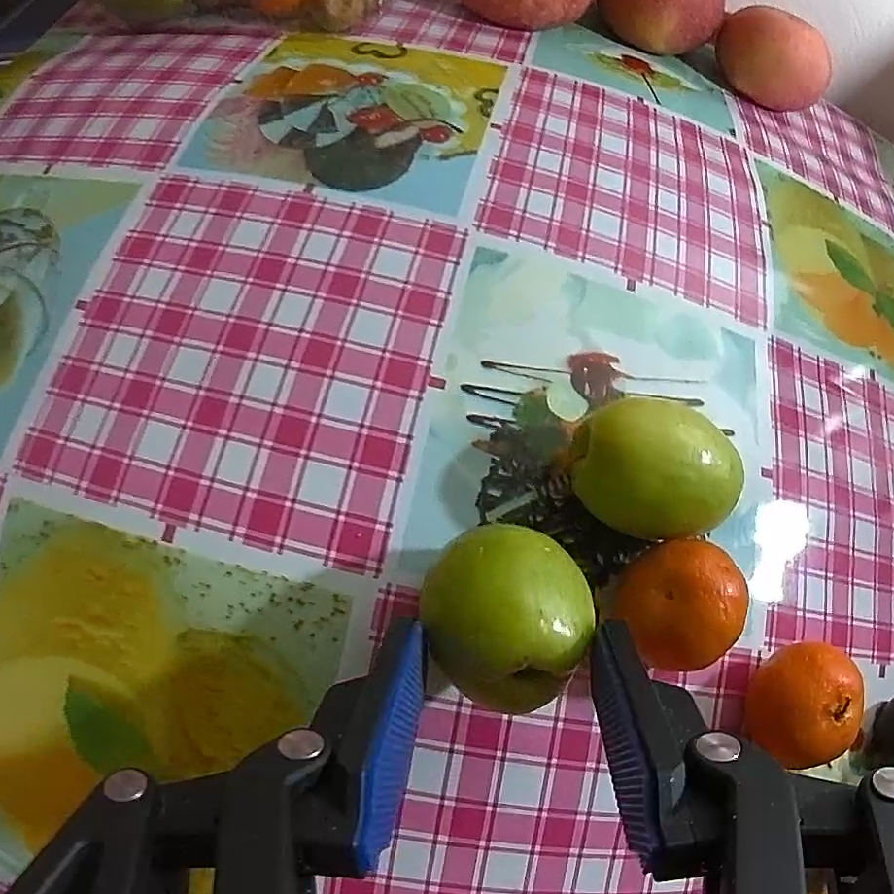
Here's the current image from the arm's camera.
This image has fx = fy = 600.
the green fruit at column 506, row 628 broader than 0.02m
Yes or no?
Yes.
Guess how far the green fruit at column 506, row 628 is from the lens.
About 11.5cm.
